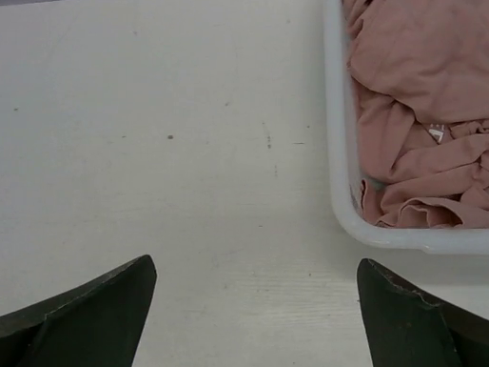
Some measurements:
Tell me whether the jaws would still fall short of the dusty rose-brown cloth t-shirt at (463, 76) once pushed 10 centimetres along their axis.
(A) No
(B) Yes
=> B
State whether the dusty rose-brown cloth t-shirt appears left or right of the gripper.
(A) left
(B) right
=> B
